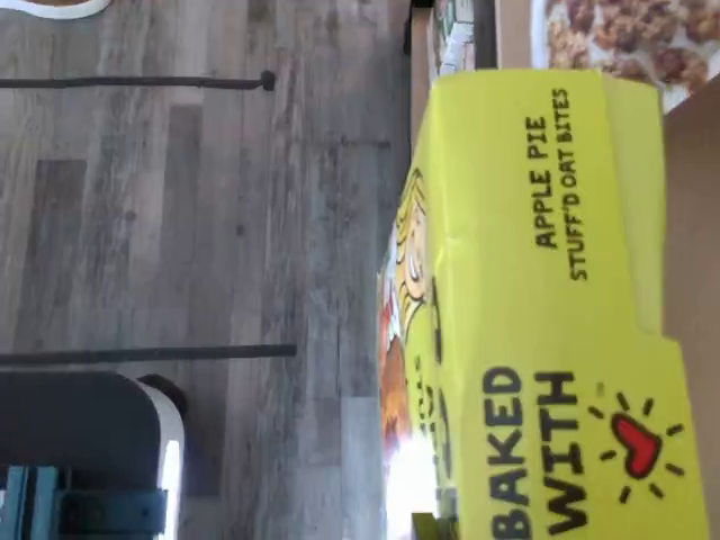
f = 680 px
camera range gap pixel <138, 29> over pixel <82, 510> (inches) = 22
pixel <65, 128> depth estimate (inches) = 45
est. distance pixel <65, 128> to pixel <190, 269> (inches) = 13
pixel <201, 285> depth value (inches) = 42
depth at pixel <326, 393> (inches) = 40
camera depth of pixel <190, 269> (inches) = 42
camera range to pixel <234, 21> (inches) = 48
